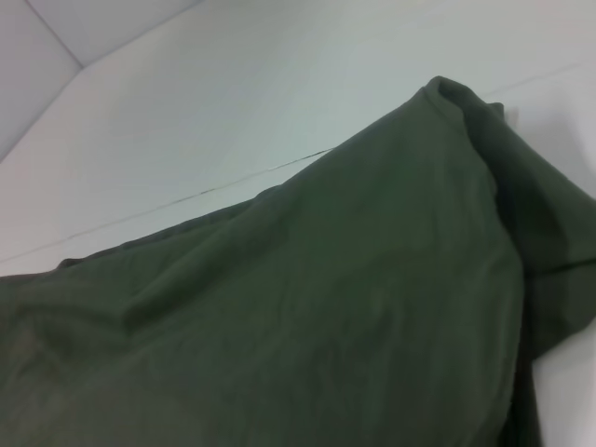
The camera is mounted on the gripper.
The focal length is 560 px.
Q1. I'm trying to figure out if the surface at (155, 340) or the shirt seen at (325, 306) is closer to the camera. Which? Tell me briefly.
A1. Pretty sure it's the shirt seen at (325, 306).

Q2. Which is the far one, the surface at (239, 209) or the surface at (566, 414)? Tell me briefly.
A2. The surface at (239, 209) is more distant.

Q3. distance camera the surface at (112, 220)
(Unit: meters) Tell me briefly.
A3. It's about 0.550m away.

Q4. Give the depth of the surface at (58, 262) relative to the camera. (Unit: meters) Tell me briefly.
A4. It's 0.548m away.

Q5. Is the surface at (250, 266) nearer than 0.28m to the camera or not? Answer yes or no.
A5. No.

